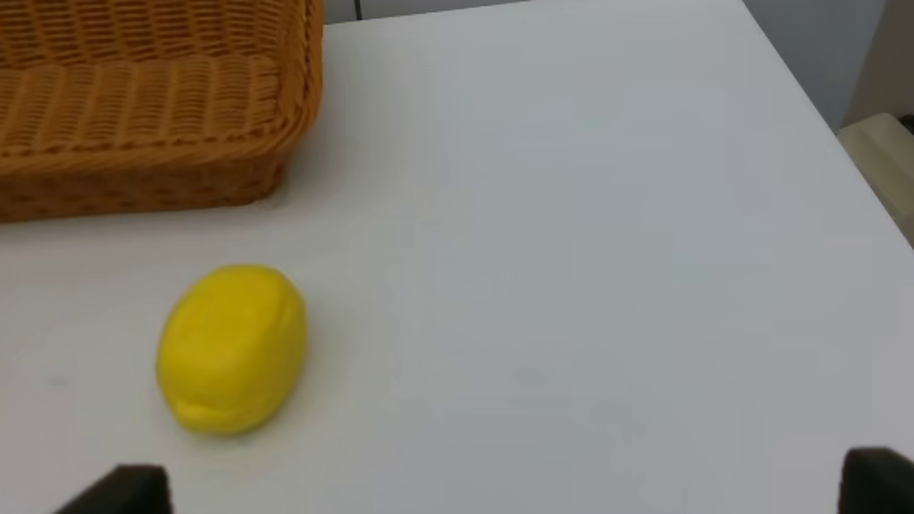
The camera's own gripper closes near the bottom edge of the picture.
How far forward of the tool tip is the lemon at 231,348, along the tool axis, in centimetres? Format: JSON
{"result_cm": 26.0}
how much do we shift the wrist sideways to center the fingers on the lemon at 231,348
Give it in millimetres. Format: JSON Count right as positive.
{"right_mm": -107}
